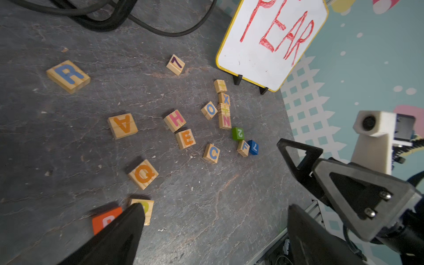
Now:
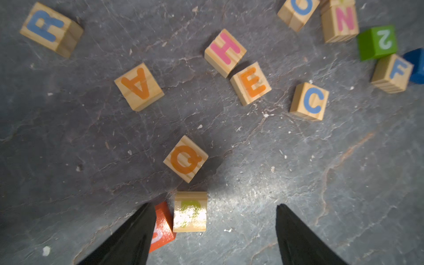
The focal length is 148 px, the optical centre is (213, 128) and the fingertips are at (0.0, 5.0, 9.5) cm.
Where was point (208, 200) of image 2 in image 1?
[151, 206]
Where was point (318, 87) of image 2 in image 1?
[215, 147]
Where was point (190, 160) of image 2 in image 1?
[147, 174]
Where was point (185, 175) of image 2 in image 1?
[142, 183]
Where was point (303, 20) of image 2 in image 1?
[211, 116]
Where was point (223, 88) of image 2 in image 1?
[171, 137]
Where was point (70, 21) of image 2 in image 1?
[88, 77]
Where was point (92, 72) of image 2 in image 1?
[87, 107]
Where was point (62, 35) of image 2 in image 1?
[79, 83]
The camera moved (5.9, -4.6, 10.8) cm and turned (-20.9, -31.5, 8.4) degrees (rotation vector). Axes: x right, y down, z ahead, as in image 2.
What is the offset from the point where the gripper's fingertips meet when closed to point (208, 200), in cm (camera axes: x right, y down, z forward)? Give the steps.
Same point in image 1: (151, 206)
Lens distortion: small
Corrected for the turn = (151, 206) rotated by (20.9, 31.5, -8.4) degrees = (245, 144)
Disparity in y = 144 − 200 = -56 px
Pixels from centre = 144 − 128 = 16 px
Depth = (focal length × move down − pixels from centre × move ahead) ÷ disparity = (148 × (-4.6) − 16 × 10.8) ÷ (-56) = (-680.8 − 172.8) ÷ (-56) = -853.6 ÷ (-56) = 15.2 cm
Right of the camera ≈ -0.6 cm
Down from the camera ≈ 6.9 cm
From the fingertips = (right, down, depth) − fingertips = (-0.6, 6.9, 15.2) − (0.0, 5.0, 9.5) = (-0.6, 1.9, 5.7) cm
Between the fingers? no
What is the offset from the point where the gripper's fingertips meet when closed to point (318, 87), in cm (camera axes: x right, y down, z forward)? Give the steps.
Same point in image 1: (215, 147)
Lens distortion: small, but non-square pixels can throw off triangulation
Depth by eye ≈ 15.3 cm
Right of the camera ≈ 10.8 cm
Down from the camera ≈ -4.0 cm
From the fingertips = (right, down, depth) − fingertips = (10.8, -4.0, 15.3) − (0.0, 5.0, 9.5) = (10.8, -9.0, 5.8) cm
Between the fingers? no
